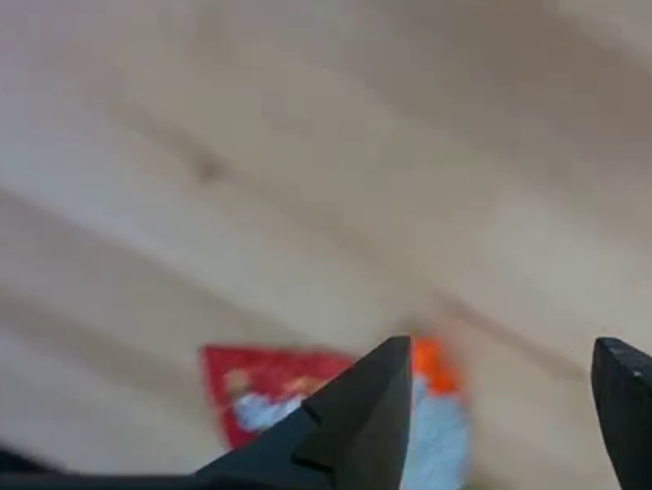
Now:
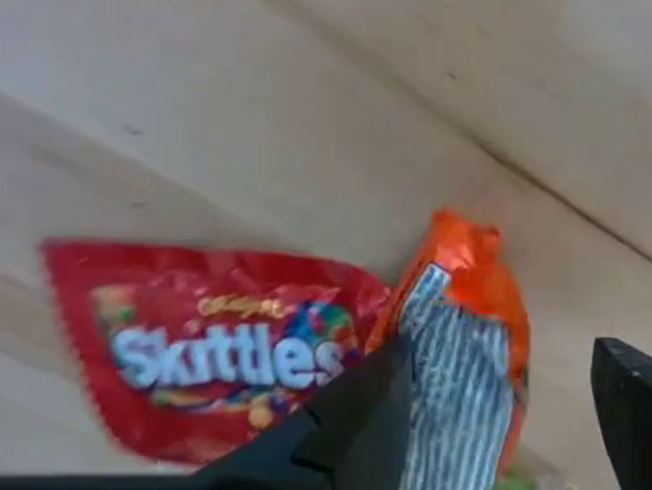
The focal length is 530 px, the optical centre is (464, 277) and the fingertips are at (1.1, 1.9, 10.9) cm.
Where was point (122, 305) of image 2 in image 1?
[243, 382]
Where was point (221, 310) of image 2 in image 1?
[299, 385]
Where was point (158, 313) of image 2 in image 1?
[263, 387]
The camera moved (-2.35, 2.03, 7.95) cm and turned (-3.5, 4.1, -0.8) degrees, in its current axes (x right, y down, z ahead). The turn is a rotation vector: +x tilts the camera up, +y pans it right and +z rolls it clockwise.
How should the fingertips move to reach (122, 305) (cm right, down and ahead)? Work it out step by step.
Same point in image 1: (243, 382)
Lens distortion: small
Without the rotation = (243, 382) rotated by (3.5, -4.1, 0.8) degrees = (198, 348)
Parallax in x = 198 - 122 = 76 px
Pixels from centre = 198 - 464 = -266 px
Depth = (focal length × move right - pixels from centre × move ahead) / parallax = (530 × (-2.35) - (-266) × 7.95) / 76 = (-1245.5 - (-2114.7)) / 76 = 869.2 / 76 = 11.4 cm
Right of the camera = (x - centre x) × depth / focal length = (122 - 464) × 11.4 / 530 = -7.4 cm
Down from the camera = (y - centre y) × depth / focal length = (305 - 277) × 11.4 / 530 = 0.6 cm
From the fingertips = (right, down, depth) - fingertips = (-7.4, 0.6, 11.4) - (1.1, 1.9, 10.9) = (-8.5, -1.3, 0.5) cm
Between the fingers? no
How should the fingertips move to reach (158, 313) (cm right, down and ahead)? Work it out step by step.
Same point in image 1: (263, 387)
Lens distortion: small
Without the rotation = (263, 387) rotated by (3.5, -4.1, 0.8) degrees = (219, 353)
Parallax in x = 219 - 158 = 61 px
Pixels from centre = 219 - 464 = -245 px
Depth = (focal length × move right - pixels from centre × move ahead) / parallax = (530 × (-2.35) - (-245) × 7.95) / 61 = (-1245.5 - (-1947.75)) / 61 = 702.25 / 61 = 11.5 cm
Right of the camera = (x - centre x) × depth / focal length = (158 - 464) × 11.5 / 530 = -6.6 cm
Down from the camera = (y - centre y) × depth / focal length = (313 - 277) × 11.5 / 530 = 0.8 cm
From the fingertips = (right, down, depth) - fingertips = (-6.6, 0.8, 11.5) - (1.1, 1.9, 10.9) = (-7.7, -1.1, 0.6) cm
Between the fingers? no
